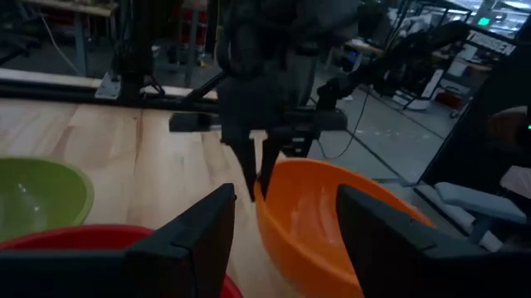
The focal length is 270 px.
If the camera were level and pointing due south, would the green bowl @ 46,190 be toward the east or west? east
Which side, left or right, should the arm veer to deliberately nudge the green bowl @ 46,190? left
